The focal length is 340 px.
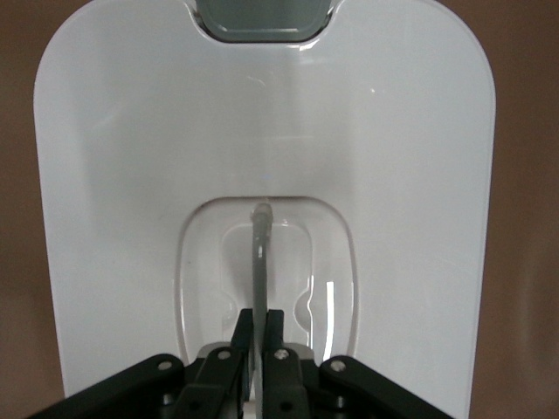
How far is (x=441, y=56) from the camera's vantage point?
0.157 m

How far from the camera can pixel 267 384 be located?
97mm

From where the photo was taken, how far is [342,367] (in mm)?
109

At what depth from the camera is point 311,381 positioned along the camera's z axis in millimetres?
111

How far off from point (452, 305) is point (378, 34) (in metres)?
0.140

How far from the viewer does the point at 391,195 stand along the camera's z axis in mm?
171

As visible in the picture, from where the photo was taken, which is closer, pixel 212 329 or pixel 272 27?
pixel 272 27

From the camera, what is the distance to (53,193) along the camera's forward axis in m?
0.173

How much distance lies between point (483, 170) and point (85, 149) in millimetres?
200

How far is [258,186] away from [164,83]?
68 mm

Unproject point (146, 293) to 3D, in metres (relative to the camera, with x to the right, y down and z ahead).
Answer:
(-0.075, 0.044, 0.185)

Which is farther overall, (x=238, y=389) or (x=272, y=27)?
(x=272, y=27)

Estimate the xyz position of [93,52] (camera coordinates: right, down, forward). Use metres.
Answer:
(-0.090, -0.077, 0.161)

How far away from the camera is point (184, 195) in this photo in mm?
176

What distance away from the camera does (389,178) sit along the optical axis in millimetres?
169

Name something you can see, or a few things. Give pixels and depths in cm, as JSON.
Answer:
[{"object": "lid", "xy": [262, 113], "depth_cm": 16.6}]

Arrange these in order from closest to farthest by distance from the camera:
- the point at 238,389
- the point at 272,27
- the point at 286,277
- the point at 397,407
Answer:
the point at 397,407 < the point at 238,389 < the point at 272,27 < the point at 286,277

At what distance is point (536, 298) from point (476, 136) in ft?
1.454
